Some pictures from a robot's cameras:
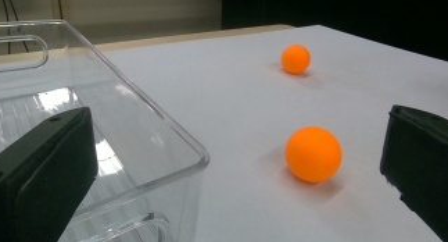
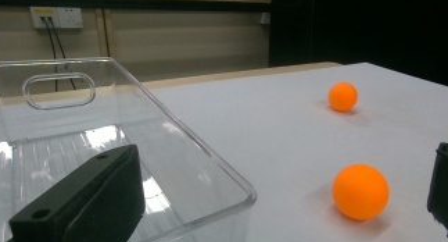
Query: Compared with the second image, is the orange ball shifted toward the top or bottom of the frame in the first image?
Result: Top
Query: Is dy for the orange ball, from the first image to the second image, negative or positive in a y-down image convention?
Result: Positive
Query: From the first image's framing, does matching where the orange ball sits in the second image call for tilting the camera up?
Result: Yes
